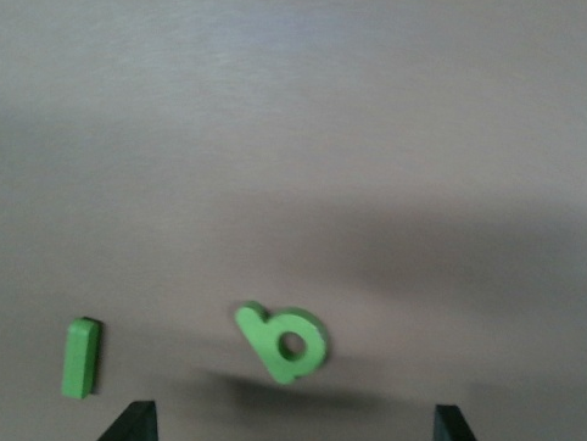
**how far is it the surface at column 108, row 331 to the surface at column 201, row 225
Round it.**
~2 inches.

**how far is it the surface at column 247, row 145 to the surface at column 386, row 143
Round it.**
~2 inches.

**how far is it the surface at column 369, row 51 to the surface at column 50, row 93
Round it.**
~4 inches.

